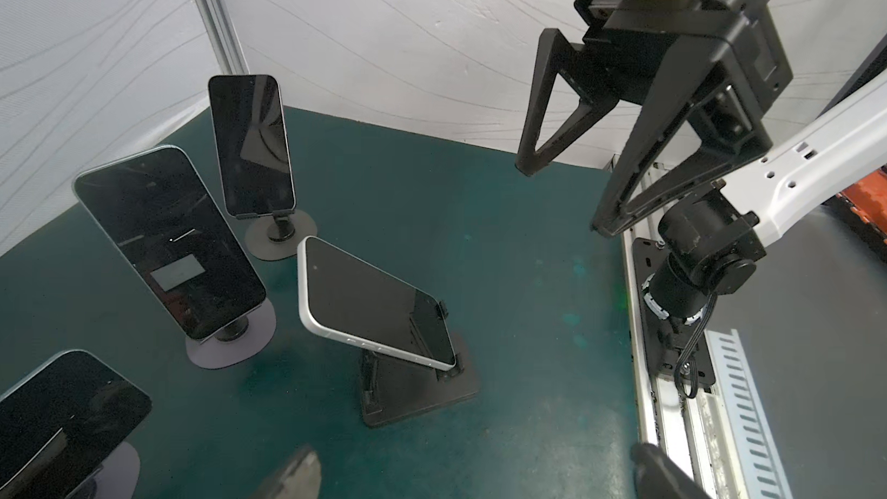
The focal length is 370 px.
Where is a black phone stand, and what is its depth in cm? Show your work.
Pixel: (404, 388)
Opposite edges: (360, 390), (475, 369)
Apparent span = sqrt((475 - 360)^2 + (390 - 369)^2) = 117 px
Actual span: about 11.4 cm
Depth = focal length * actual span / apparent span = 370 * 11.4 / 117 = 36.1 cm
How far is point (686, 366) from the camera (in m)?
0.389
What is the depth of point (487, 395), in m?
0.367
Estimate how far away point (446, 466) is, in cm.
32.4
